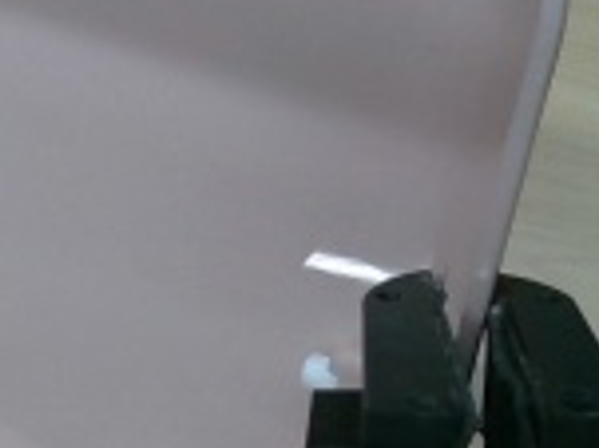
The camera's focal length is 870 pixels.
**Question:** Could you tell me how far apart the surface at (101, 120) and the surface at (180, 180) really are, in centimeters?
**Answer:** 2.0cm

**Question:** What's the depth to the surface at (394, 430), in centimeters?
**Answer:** 7.8cm

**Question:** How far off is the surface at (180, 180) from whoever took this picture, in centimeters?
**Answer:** 16.5cm

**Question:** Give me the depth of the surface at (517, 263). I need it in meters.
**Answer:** 0.292m

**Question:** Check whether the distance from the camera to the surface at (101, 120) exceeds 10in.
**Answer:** no

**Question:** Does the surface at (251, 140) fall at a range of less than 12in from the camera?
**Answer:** yes

